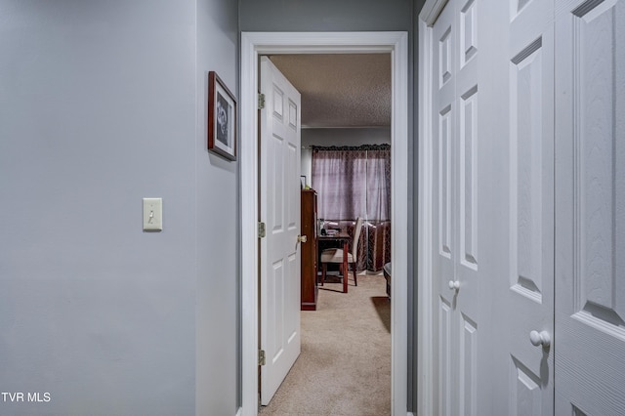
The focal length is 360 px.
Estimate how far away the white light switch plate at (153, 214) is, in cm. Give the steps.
Endpoints: (152, 197), (152, 231)
Actual size ≈ 12.7 cm
Size in the image = 231 − 197 = 34 px
Depth = focal length × actual size ÷ size in the image = 360 × 12.7 ÷ 34 = 134.5 cm
